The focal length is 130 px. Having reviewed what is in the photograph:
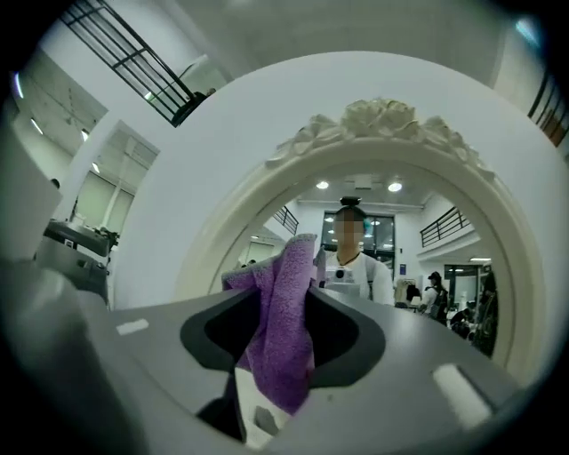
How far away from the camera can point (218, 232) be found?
0.564 feet

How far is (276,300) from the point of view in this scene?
0.087 metres

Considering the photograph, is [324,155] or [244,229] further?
[244,229]

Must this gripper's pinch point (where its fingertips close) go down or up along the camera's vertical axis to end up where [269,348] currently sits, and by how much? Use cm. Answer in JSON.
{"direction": "down", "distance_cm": 3.9}

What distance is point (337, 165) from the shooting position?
0.165 metres

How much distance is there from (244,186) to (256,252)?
20.125ft

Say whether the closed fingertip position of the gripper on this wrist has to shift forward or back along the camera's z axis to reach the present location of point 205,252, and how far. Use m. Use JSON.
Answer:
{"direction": "forward", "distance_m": 0.064}

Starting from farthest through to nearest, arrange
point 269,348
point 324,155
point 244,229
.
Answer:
point 244,229, point 324,155, point 269,348

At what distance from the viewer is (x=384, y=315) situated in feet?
0.161

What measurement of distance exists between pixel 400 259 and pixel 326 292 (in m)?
6.759

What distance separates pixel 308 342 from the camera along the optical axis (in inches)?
3.11

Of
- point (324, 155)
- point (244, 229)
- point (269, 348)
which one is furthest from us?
point (244, 229)

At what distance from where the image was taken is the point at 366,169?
0.525 ft

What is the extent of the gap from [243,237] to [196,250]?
0.240 ft

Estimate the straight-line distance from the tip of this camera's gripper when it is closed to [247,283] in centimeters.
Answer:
2.4

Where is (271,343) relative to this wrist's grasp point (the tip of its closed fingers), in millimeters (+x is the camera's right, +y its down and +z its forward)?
(-2, 35, -27)

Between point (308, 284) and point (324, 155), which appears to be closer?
point (308, 284)

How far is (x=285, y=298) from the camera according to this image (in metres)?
0.087

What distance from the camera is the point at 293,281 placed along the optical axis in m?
0.092

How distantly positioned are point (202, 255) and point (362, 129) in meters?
0.270

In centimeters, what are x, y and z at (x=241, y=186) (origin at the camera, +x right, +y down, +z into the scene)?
(-6.0, -5.3, 18.2)

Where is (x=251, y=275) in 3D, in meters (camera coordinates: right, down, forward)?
(-0.025, 0.040, 0.099)

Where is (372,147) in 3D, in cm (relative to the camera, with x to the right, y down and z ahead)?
(10.9, -9.4, 13.6)

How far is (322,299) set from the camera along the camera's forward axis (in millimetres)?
73

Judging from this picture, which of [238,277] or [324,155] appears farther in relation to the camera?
[324,155]

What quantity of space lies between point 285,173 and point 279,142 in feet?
0.230

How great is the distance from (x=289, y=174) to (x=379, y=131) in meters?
0.128
